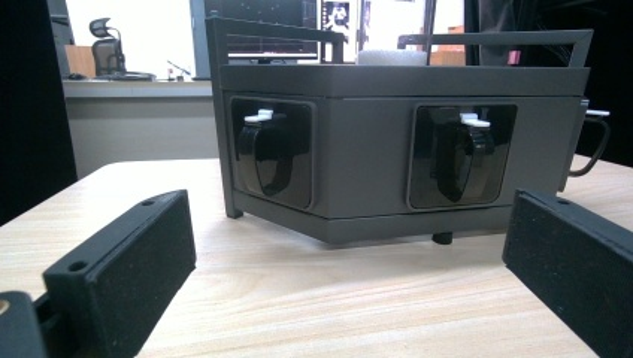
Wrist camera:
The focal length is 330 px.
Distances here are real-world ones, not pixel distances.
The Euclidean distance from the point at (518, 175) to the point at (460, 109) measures 80 mm.
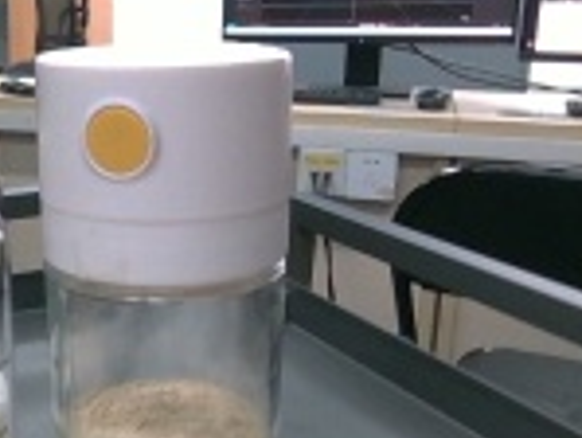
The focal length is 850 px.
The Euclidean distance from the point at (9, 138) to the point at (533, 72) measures 1160 mm.
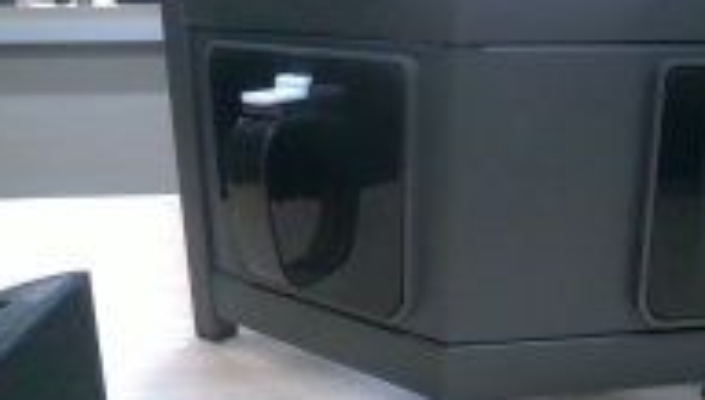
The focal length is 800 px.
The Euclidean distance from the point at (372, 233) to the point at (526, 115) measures 54 mm.
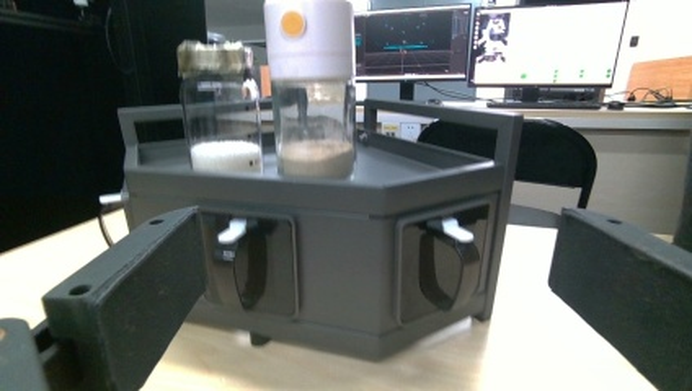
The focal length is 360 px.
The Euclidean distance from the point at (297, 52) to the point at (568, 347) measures 277 mm.
